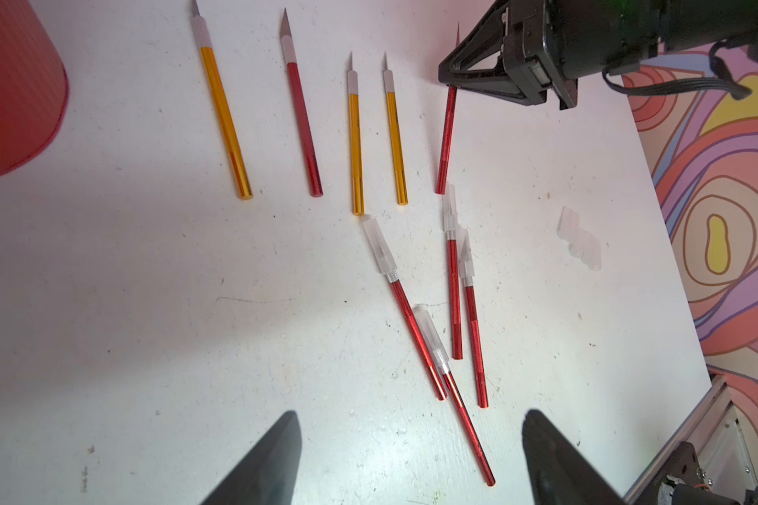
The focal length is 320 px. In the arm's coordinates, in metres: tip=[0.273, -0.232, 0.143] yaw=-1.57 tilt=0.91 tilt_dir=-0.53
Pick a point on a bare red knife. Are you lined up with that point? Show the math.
Bare red knife: pixel (446, 139)
Spot straight below the gripper: (298, 388)
Gap right in the image ≈ 0.113 m
Gap up in the image ≈ 0.197 m
Image right, in the arm's axes = (cos(yaw), sin(yaw)) = (cos(-1.57), sin(-1.57)) = (0.001, -1.000)
Image up, in the arm's axes = (-sin(yaw), cos(yaw)) = (1.000, 0.001)
Move = gap right × image right + gap up × image up = 0.113 × (0.001, -1.000) + 0.197 × (1.000, 0.001) = (0.197, -0.113) m
Target = tip + move = (0.273, -0.232) + (0.197, -0.113) = (0.470, -0.345) m
Distance to move = √(0.197² + (-0.113)²) = 0.227 m
Lined up (within 0.02 m)? 0.227 ≥ 0.02, so no
